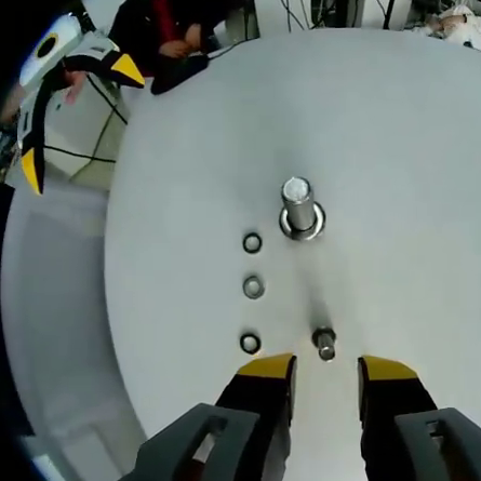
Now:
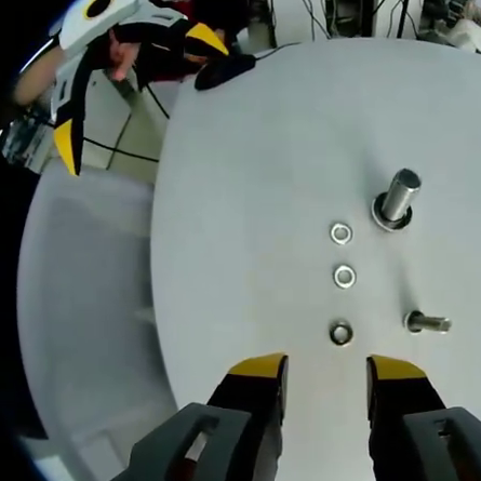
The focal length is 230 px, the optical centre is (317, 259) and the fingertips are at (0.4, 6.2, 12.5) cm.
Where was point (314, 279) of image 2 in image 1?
[225, 289]
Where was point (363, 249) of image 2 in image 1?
[273, 260]
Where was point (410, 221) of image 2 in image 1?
[319, 230]
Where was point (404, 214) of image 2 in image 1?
[311, 224]
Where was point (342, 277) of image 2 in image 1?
[251, 288]
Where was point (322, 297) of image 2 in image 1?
[233, 307]
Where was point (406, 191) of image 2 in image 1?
[296, 204]
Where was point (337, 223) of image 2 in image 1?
[250, 233]
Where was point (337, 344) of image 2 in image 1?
[247, 352]
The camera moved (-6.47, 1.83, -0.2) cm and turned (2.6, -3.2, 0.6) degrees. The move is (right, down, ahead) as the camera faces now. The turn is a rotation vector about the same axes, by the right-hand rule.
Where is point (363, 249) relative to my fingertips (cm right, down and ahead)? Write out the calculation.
Same point in image 1: (273, 260)
Lens distortion: small
Corrected for the turn = (273, 260) rotated by (-2.6, 3.2, -0.6) degrees = (286, 271)
Shift in x = 286 - 363 = -77 px
Pixels from centre = 286 - 317 = -31 px
Depth = (focal length · move right - pixels from centre · move ahead) / shift = (230 · (-6.47) - (-31) · (-0.2)) / (-77) = (-1488.1 - 6.2) / (-77) = -1494.3 / (-77) = 19.4 cm
Right of the camera = (x - centre x) · depth / focal length = (363 - 317) · 19.4 / 230 = 3.9 cm
Down from the camera = (y - centre y) · depth / focal length = (249 - 259) · 19.4 / 230 = -0.8 cm
Offset = (right, down, depth) - fingertips = (3.9, -0.8, 19.4) - (0.4, 6.2, 12.5) = (3.5, -7.0, 6.9) cm
Would closing now pinch that exact spot? no
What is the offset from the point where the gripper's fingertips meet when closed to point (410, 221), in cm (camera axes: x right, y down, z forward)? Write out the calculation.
Same point in image 1: (319, 230)
Lens distortion: too large to triangulate
Depth by eye ≈ 17.9 cm
Right of the camera ≈ 7.7 cm
Down from the camera ≈ -3.2 cm
Offset = (right, down, depth) - fingertips = (7.7, -3.2, 17.9) - (0.4, 6.2, 12.5) = (7.3, -9.4, 5.4) cm
Would closing now pinch that exact spot? no
